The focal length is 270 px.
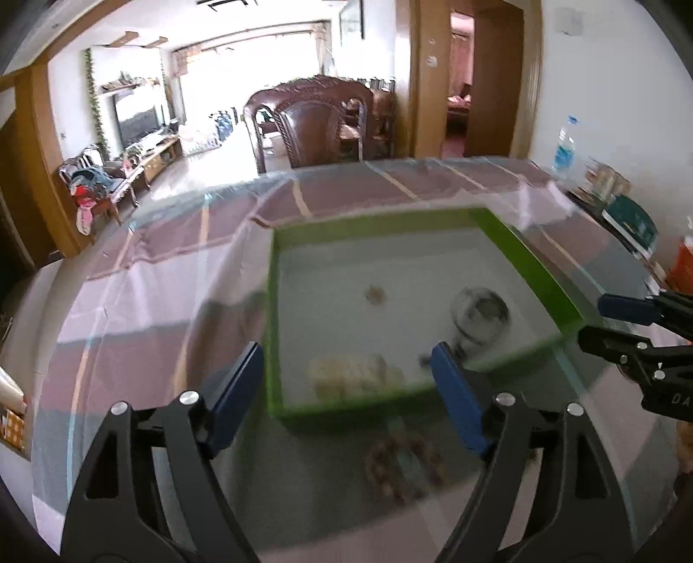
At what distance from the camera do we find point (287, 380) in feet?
0.743

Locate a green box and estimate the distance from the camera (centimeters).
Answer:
(537, 264), 23.4 centimeters

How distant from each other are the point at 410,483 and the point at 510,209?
512 mm

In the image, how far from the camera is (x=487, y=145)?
2.466m

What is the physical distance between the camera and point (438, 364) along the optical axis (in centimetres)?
10.2

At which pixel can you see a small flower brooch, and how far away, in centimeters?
(376, 296), 30.2 centimeters

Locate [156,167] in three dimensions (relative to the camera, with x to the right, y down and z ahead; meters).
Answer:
(-2.713, -1.538, 2.855)

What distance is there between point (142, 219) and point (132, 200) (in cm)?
278.3

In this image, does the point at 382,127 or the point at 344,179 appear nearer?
the point at 344,179

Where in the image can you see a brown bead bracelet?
[403, 464]

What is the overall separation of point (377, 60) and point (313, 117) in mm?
2417

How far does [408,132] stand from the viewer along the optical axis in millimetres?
1960

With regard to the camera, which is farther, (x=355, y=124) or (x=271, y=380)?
(x=355, y=124)

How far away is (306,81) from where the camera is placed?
2.367 ft

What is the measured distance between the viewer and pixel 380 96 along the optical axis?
2068mm

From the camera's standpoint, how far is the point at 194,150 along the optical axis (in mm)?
3668

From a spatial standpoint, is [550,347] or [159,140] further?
[159,140]

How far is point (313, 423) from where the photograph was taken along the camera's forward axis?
6.57 inches

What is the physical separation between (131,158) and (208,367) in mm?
3700

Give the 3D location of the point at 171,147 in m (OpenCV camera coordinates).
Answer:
(-2.864, -2.083, 3.298)

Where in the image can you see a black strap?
(481,312)
